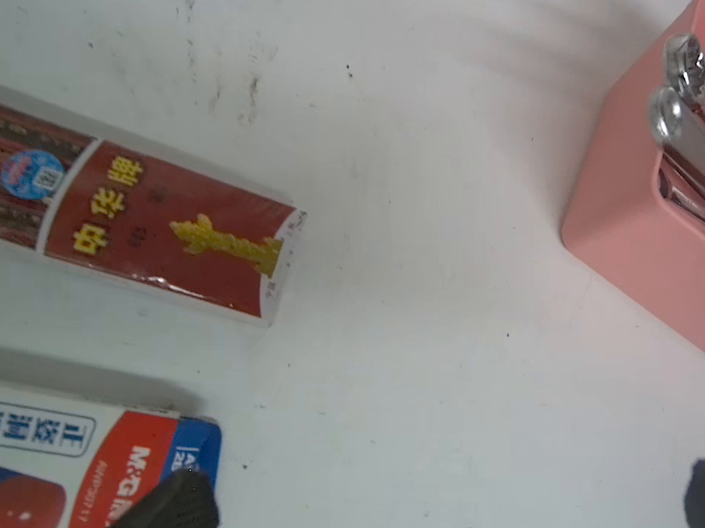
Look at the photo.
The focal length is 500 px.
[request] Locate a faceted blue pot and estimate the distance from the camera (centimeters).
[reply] I don't see the faceted blue pot anywhere in the frame.
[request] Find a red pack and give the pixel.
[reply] column 17, row 182
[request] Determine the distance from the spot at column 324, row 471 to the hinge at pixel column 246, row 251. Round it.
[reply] I can't find the hinge in this picture.
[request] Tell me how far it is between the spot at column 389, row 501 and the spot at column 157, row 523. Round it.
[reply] 16 cm.
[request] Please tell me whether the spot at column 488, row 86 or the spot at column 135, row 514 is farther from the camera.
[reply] The spot at column 488, row 86.
